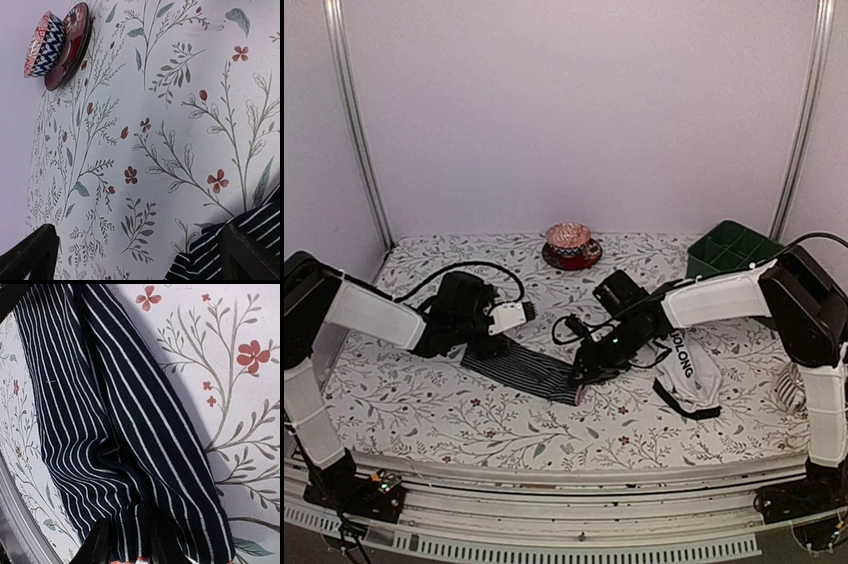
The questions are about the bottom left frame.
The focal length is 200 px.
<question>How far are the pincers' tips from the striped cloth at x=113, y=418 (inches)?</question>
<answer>2.2</answer>
